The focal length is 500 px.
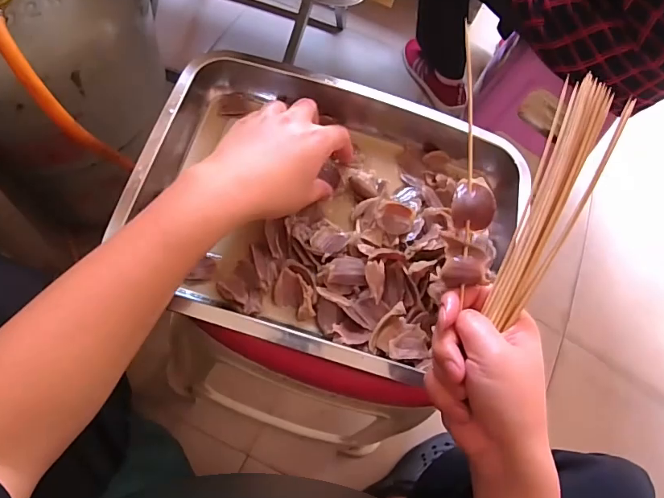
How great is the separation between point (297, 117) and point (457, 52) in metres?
0.837

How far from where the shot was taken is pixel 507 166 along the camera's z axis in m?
0.478

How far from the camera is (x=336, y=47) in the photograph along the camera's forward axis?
121.9cm

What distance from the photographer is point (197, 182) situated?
327 mm

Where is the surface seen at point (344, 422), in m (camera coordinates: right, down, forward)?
(0.029, 0.309, 0.851)

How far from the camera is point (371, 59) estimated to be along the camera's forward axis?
1189 mm

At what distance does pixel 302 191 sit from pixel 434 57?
2.858 feet

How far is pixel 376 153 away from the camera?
19.66 inches

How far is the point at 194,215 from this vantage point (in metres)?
0.309

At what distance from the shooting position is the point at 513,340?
1.000 ft

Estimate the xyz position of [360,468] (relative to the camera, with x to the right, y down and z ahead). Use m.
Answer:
(0.062, 0.393, 0.836)

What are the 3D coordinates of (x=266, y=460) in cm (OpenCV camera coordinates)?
(-10.9, 37.5, 81.7)

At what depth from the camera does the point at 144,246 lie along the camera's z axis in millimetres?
287

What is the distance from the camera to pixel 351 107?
20.02 inches
